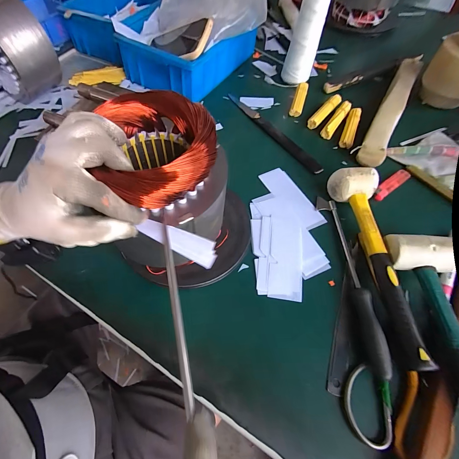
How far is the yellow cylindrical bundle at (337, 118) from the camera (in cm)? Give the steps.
Edge pixels: (349, 101), (322, 138)
Real size across the view ≈ 8.8 cm
Apparent size = √((349 − 322)² + (138 − 101)²) = 46 px
Focal length ≈ 250 px
Depth = focal length × real size / apparent size = 250 × 8.8 / 46 = 47.8 cm
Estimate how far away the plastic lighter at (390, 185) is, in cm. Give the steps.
Edge pixels: (374, 199), (408, 172)
Real size across the view ≈ 7.1 cm
Apparent size = √((408 − 374)² + (199 − 172)²) = 43 px
Depth = focal length × real size / apparent size = 250 × 7.1 / 43 = 41.3 cm
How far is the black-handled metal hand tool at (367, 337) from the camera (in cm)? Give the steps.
Edge pixels: (334, 201), (365, 445)
Real size across the view ≈ 31.3 cm
Apparent size = √((365 − 334)² + (445 − 201)²) = 246 px
Depth = focal length × real size / apparent size = 250 × 31.3 / 246 = 31.8 cm
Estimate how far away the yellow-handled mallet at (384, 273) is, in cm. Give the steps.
Edge pixels: (348, 167), (410, 370)
Real size across the view ≈ 27.8 cm
Apparent size = √((410 − 348)² + (370 − 167)²) = 212 px
Depth = focal length × real size / apparent size = 250 × 27.8 / 212 = 32.8 cm
